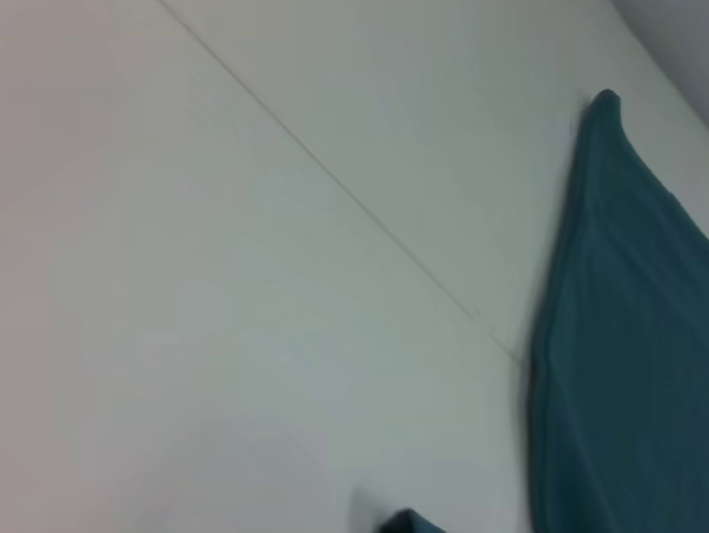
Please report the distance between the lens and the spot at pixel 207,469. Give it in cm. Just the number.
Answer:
22.3
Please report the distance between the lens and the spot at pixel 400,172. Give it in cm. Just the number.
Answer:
37.9
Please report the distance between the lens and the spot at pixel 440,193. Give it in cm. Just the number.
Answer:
39.6
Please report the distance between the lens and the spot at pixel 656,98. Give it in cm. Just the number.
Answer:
79.7
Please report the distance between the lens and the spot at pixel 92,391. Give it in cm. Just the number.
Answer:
21.0
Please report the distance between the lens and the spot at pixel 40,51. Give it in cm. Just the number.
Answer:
25.8
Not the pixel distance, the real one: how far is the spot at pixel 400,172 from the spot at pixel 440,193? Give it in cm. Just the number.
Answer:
2.5
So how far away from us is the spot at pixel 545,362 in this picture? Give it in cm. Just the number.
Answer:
37.9
